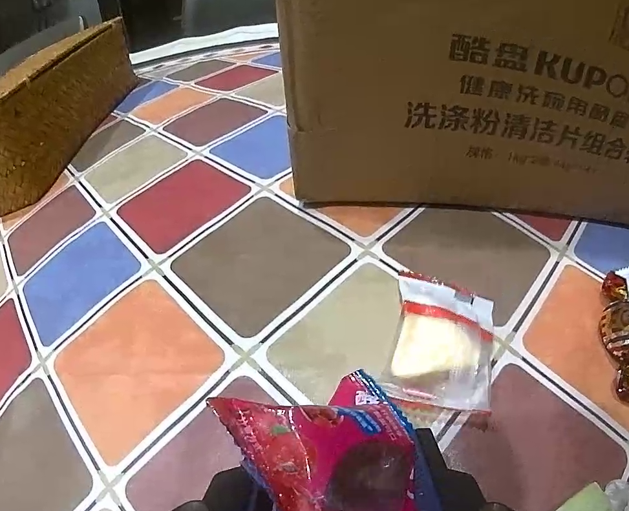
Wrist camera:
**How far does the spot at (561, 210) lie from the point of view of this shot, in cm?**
19.3 cm

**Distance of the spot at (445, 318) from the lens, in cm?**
14.3 cm

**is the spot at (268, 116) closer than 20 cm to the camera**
nope

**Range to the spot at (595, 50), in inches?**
4.8 in

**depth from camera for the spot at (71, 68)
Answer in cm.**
28.8 cm

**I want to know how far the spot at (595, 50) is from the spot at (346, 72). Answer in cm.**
10.9 cm

